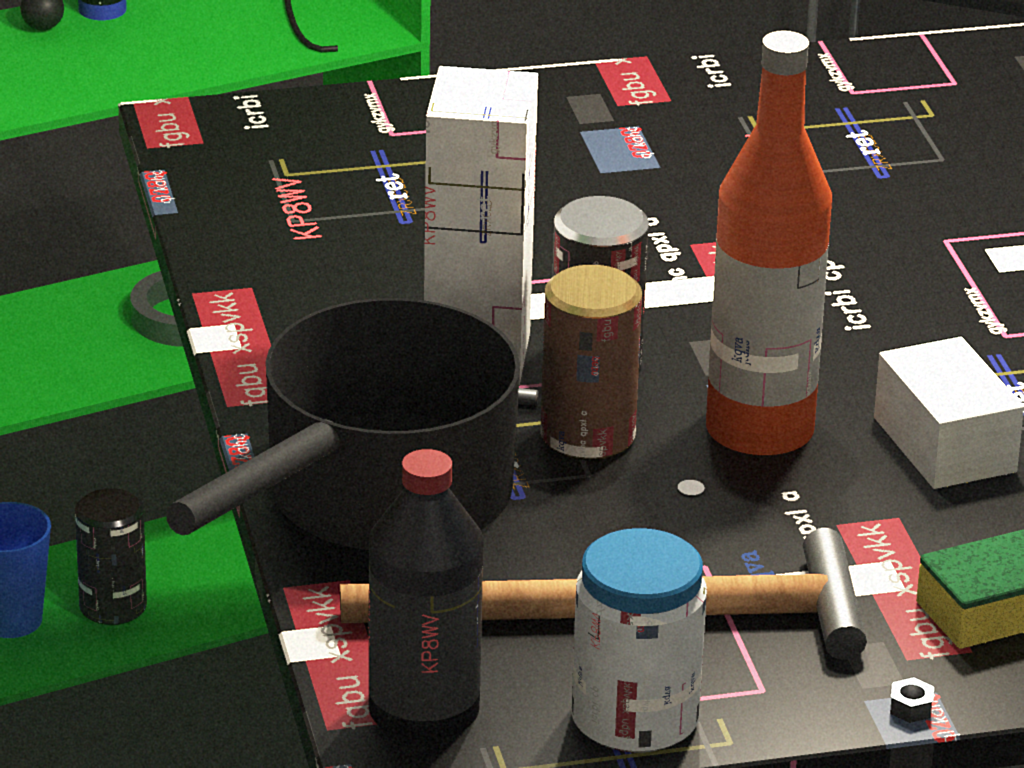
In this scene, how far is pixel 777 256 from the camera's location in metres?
2.652

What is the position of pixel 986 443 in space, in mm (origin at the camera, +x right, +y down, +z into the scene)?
(323, 41, 2702)

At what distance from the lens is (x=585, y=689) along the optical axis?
2.440 metres

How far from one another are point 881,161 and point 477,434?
614mm

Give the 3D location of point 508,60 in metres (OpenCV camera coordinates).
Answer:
(-0.004, -0.399, 4.894)

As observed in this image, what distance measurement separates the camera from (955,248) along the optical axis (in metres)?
2.982

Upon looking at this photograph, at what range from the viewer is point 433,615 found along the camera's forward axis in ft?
7.899

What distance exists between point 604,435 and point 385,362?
6.36 inches

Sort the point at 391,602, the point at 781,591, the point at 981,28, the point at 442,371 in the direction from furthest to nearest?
the point at 981,28, the point at 442,371, the point at 781,591, the point at 391,602

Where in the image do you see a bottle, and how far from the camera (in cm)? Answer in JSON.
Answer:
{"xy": [770, 270], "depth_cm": 265.8}

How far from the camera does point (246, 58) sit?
357.3 centimetres

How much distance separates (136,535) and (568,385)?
1.204 meters

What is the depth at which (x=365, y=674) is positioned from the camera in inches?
99.00

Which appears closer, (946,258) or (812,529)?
(812,529)

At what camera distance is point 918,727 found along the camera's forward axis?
2481 millimetres

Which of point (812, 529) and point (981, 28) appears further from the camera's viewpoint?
point (981, 28)

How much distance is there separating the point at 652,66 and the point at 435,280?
1.689ft

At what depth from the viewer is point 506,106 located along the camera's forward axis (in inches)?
106.69

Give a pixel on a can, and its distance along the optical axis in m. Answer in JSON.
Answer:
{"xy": [590, 362], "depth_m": 2.680}
